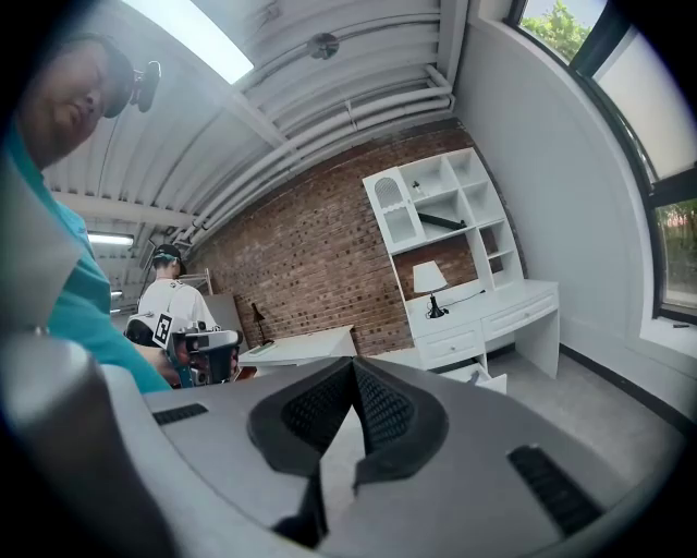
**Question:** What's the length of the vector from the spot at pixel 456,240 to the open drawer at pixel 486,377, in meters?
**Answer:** Around 1.14 metres.

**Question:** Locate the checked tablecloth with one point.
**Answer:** I can't spot any checked tablecloth.

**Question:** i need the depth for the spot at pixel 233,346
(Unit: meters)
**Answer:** Around 0.23 metres.

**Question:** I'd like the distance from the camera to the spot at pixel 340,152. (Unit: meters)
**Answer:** Around 1.55 metres.

